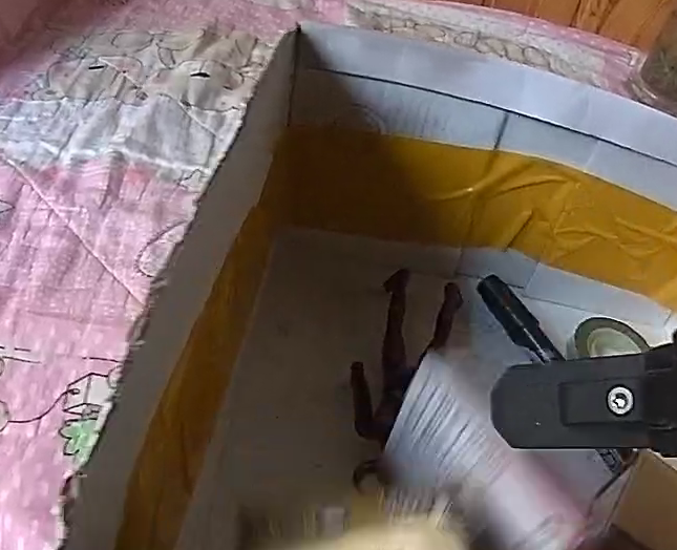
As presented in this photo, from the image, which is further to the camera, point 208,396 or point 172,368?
point 208,396

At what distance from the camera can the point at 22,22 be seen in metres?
0.484

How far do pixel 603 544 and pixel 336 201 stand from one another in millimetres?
191

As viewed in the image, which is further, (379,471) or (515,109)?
(515,109)

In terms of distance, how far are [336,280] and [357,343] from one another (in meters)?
0.038

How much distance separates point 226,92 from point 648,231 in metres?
0.288

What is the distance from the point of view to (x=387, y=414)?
24.8 cm

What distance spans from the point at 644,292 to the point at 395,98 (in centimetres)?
16.4

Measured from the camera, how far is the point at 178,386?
0.515ft

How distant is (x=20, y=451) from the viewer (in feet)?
0.756

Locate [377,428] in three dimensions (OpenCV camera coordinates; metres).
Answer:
(0.015, 0.059, 0.244)

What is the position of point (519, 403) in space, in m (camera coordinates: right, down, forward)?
(0.040, 0.028, 0.138)

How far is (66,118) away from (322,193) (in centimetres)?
21.4

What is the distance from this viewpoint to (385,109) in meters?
0.269

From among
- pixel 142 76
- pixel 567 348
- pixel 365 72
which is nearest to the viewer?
pixel 365 72

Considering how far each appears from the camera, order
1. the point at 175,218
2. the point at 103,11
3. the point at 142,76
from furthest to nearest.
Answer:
the point at 103,11, the point at 142,76, the point at 175,218

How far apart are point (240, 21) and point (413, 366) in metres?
0.390

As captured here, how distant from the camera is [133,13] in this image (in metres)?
0.536

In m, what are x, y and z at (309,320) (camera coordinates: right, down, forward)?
(-0.013, 0.020, 0.285)

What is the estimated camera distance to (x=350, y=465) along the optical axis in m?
0.236

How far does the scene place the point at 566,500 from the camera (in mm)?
142

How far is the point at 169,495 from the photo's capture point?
0.164 m

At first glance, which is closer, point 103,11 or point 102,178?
point 102,178
